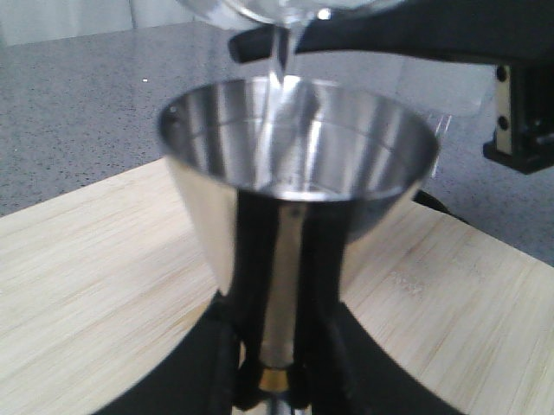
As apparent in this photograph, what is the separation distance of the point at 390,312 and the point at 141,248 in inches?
5.47

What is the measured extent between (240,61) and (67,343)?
0.151m

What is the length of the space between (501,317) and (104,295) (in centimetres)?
20.6

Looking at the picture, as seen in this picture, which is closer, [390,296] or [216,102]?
[216,102]

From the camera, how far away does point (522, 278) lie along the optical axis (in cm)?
25.8

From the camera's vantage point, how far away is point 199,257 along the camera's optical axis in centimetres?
23.8

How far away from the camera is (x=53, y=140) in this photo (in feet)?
1.147

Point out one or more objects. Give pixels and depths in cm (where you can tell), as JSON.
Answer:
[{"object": "jigger", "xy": [299, 156], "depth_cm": 11.9}, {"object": "beaker", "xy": [286, 9]}, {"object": "thin clear stream", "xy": [273, 86]}]

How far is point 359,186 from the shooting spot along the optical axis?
11.7 centimetres

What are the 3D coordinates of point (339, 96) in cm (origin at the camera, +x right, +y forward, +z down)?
(1.6, 11.3, -2.5)

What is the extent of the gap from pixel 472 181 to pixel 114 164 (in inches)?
12.03

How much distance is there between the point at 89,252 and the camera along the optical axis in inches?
9.10

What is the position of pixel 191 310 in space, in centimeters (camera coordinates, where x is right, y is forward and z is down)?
(-4.2, 20.9, 5.9)

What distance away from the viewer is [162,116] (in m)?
0.090

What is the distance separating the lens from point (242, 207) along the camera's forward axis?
6.5cm

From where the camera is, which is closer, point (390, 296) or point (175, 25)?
point (390, 296)

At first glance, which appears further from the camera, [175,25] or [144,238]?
[175,25]

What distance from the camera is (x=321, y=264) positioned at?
2.82 inches
